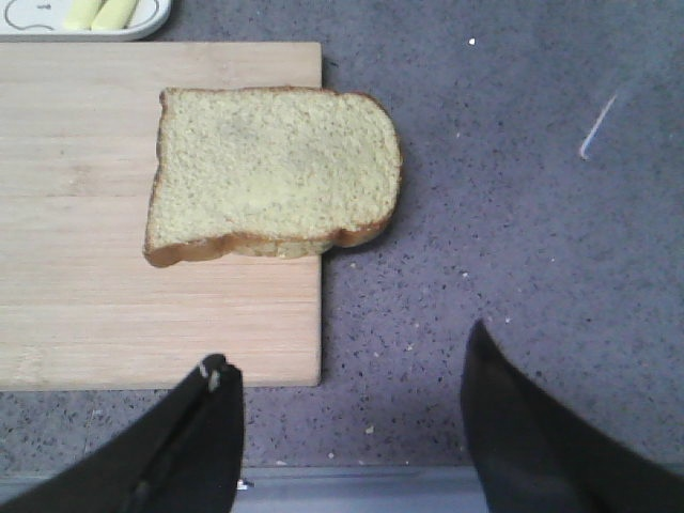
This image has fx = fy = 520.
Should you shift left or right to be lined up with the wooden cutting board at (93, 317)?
left

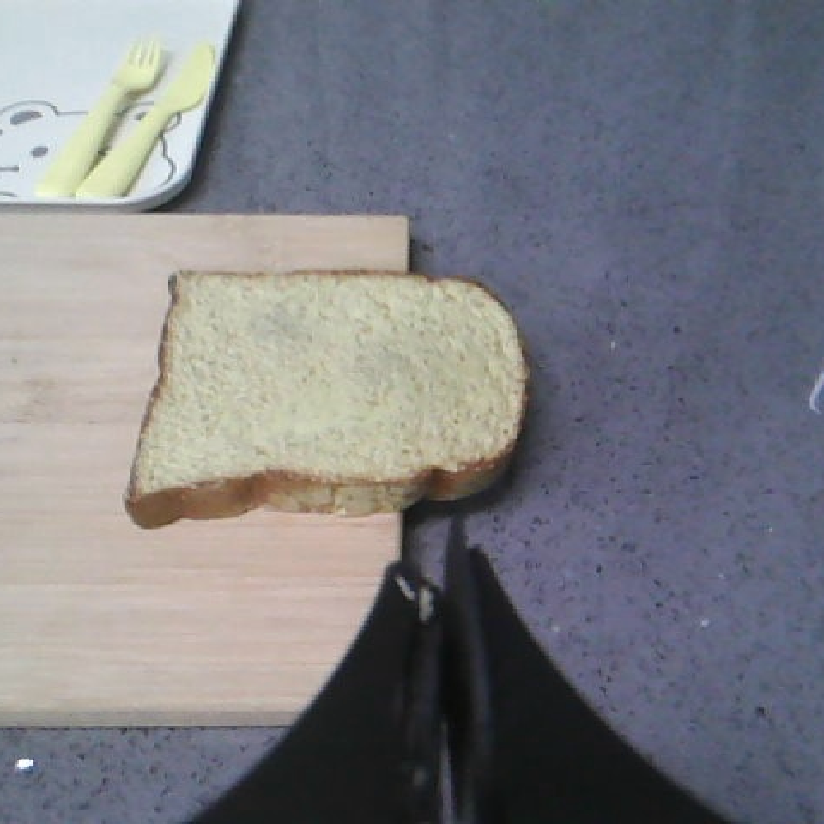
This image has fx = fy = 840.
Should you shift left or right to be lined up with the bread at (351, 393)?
left

